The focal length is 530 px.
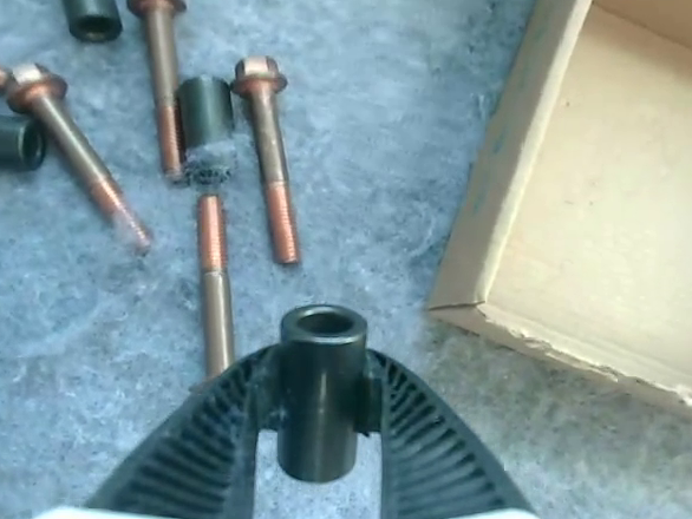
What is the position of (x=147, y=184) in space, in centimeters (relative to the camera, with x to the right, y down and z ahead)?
(-7.2, -2.7, 19.2)

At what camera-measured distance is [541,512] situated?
0.629 feet

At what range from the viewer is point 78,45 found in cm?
19.7

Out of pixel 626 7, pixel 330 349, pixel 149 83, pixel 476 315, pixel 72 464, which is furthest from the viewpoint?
pixel 626 7

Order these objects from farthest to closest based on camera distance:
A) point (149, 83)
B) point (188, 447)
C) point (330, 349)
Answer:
point (149, 83), point (330, 349), point (188, 447)

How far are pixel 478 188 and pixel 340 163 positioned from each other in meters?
0.053

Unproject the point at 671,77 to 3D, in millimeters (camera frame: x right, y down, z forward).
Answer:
(138, -77, 226)

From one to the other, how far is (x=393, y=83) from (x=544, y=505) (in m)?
0.168

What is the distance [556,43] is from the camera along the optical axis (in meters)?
0.166

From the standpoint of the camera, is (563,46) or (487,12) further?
(487,12)

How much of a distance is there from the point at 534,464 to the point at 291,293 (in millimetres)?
108

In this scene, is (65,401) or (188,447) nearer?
(188,447)

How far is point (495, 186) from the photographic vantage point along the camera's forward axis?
0.166 metres

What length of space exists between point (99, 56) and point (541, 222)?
7.00 inches

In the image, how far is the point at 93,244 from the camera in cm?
18.7

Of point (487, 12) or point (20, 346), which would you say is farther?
point (487, 12)

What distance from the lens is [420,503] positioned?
0.082 meters

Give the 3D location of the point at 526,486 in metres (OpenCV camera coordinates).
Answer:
(0.065, 0.082, 0.193)

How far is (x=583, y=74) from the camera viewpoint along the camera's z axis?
0.725ft

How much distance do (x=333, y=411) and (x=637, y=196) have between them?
0.164 meters

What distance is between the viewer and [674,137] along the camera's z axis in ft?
0.728

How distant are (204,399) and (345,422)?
0.112ft

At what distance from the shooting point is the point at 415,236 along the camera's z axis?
202 millimetres
